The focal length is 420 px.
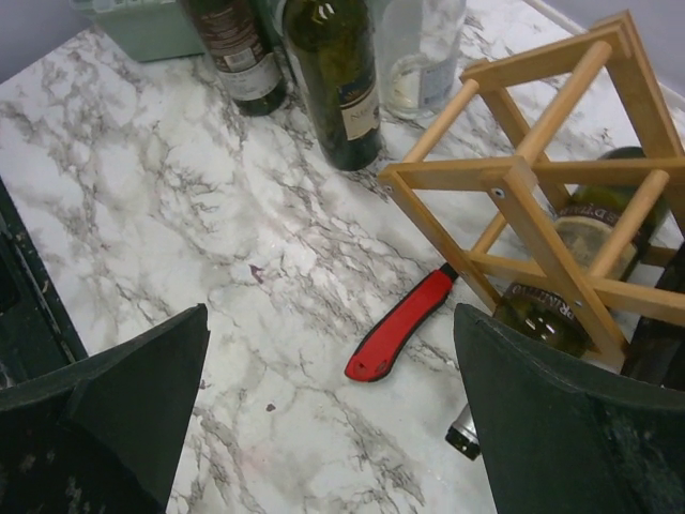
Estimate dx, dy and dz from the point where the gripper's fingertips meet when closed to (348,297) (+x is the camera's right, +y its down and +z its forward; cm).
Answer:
(0.8, 2.0, 30.5)

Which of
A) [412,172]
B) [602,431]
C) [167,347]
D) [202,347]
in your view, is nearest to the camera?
[602,431]

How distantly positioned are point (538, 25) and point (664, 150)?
0.35 m

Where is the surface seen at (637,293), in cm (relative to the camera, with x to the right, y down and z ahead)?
(16.6, 1.9, 23.6)

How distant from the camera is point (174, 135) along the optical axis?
1.835 feet

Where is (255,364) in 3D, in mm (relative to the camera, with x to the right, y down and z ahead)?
(-96, 111, 444)

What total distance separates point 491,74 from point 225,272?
0.34m

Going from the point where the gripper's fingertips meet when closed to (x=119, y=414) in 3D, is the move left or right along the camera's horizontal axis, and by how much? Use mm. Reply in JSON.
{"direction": "left", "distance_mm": 44}

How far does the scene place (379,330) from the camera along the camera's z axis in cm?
41.8

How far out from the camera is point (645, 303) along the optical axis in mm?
233

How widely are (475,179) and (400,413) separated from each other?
10.15 inches

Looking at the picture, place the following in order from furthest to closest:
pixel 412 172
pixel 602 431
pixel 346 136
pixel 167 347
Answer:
pixel 346 136, pixel 412 172, pixel 167 347, pixel 602 431

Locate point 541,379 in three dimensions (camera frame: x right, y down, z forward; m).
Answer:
(0.038, 0.023, 0.082)

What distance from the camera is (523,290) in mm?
329

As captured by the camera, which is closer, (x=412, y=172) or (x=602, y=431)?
(x=602, y=431)

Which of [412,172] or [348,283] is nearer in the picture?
[412,172]

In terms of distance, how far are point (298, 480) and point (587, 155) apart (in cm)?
46.5

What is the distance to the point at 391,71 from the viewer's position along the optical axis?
45.8cm

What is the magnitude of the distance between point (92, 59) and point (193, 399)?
69.2cm

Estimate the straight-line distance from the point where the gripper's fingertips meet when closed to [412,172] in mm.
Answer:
170

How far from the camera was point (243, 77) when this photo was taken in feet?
1.57

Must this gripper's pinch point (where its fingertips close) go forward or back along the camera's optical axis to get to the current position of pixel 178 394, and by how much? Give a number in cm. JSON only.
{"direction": "back", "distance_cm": 2.7}

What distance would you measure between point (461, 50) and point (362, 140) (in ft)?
0.71

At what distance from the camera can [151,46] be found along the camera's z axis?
572mm

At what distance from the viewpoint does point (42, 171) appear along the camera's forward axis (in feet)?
1.87

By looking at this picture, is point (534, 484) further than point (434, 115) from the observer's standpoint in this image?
No

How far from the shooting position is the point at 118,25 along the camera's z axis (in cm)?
52.7
